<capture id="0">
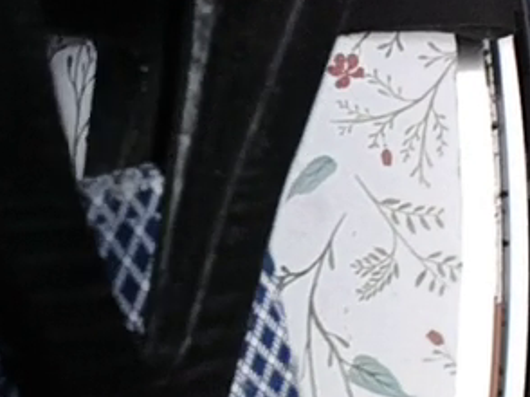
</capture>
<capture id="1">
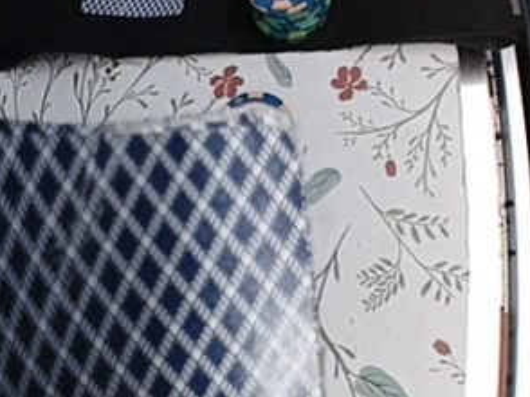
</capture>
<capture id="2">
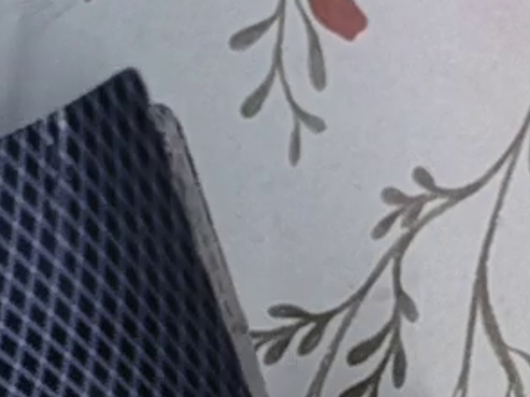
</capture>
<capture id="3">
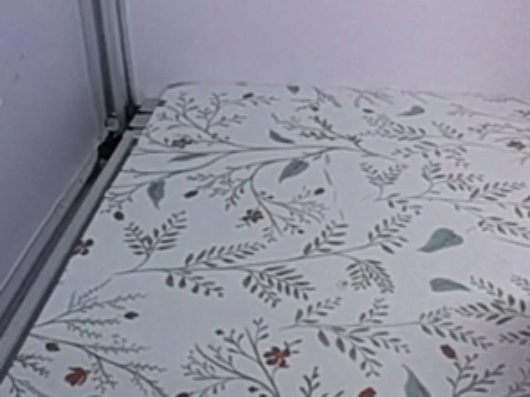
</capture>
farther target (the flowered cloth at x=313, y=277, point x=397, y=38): Point x=397, y=38.
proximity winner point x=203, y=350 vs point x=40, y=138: Point x=203, y=350.
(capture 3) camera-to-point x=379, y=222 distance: 14.9 inches.
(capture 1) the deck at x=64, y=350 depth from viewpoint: 2.0 inches.
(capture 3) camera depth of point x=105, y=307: 12.5 inches.
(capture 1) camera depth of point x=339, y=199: 11.5 inches.
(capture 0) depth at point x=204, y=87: 2.6 inches.
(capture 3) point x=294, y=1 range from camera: 19.7 inches.
